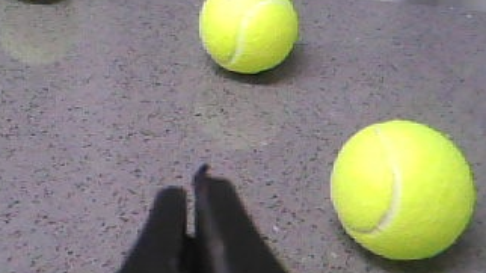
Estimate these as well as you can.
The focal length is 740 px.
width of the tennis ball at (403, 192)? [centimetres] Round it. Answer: 7 centimetres.
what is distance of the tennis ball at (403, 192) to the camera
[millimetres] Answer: 343 millimetres.
